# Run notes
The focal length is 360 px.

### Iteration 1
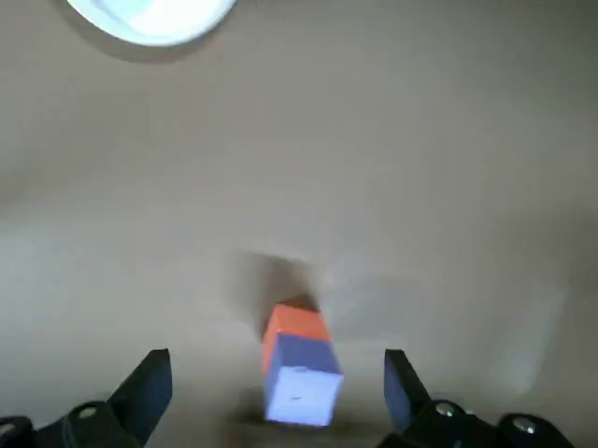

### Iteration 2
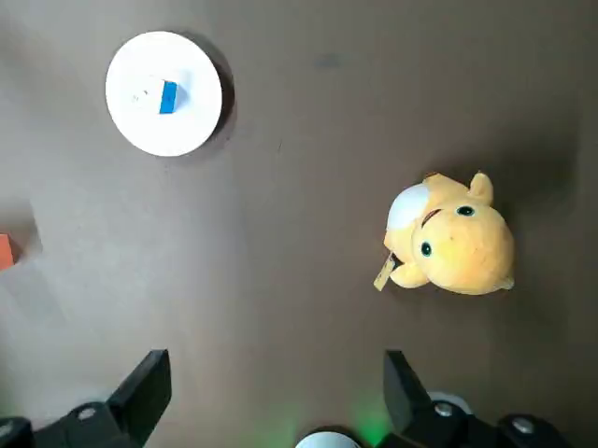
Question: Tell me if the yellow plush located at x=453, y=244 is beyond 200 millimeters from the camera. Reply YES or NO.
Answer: YES

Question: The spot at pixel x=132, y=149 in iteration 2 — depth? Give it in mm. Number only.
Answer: 598

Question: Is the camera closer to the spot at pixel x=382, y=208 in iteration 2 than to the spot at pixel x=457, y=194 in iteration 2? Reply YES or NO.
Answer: NO

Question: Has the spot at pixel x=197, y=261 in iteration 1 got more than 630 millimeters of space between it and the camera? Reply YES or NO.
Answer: NO

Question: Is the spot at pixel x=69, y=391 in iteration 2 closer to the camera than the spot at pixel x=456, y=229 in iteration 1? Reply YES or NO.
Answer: NO

